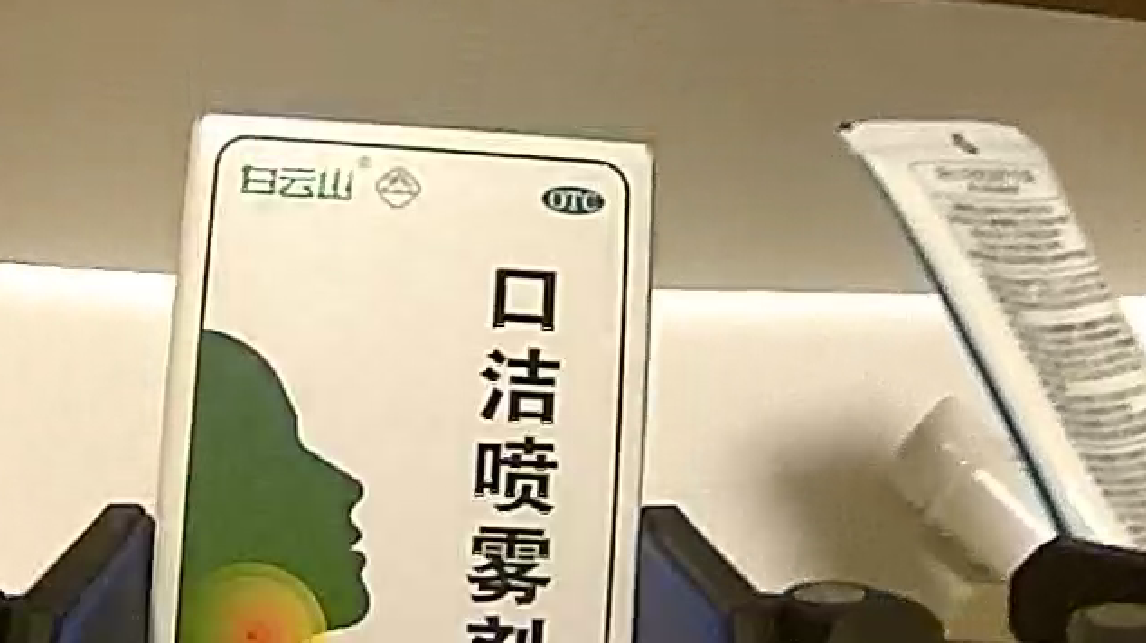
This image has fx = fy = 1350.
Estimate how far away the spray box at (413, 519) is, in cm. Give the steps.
True size ≈ 5.2 cm
Opposite edges: (160, 501), (634, 535)
Size in the image = √((634 − 160)² + (535 − 501)²) = 475 px
Depth = focal length × true size ÷ size in the image = 1350 × 5.2 ÷ 475 = 14.8 cm
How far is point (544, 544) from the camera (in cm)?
14.4
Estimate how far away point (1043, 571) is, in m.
0.156
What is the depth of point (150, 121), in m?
0.285
